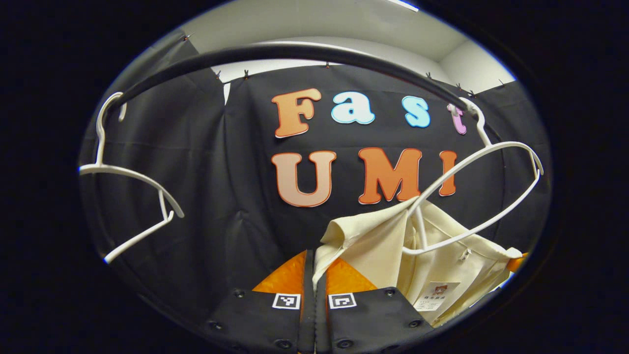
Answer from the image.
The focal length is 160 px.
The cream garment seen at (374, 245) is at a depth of 150 millimeters.
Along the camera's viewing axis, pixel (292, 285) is 80 millimeters out.
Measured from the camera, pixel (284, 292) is 72 millimeters away.
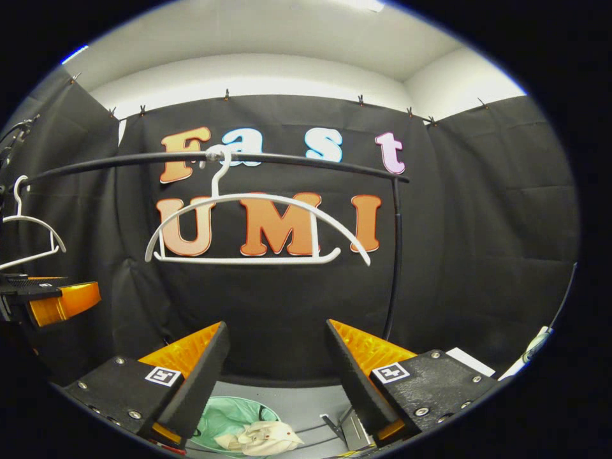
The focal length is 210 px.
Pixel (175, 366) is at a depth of 67 millimeters.
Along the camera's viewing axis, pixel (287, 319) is 929 millimeters out.
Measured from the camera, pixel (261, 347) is 912 millimeters away.
